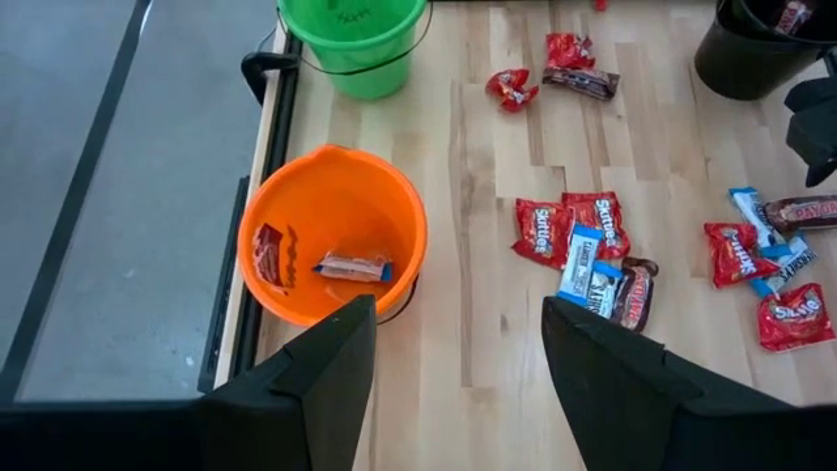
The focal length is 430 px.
| distance from camera to the orange pail | 49.2 cm |
| sideways alignment to the orange pail | 11.4 cm left |
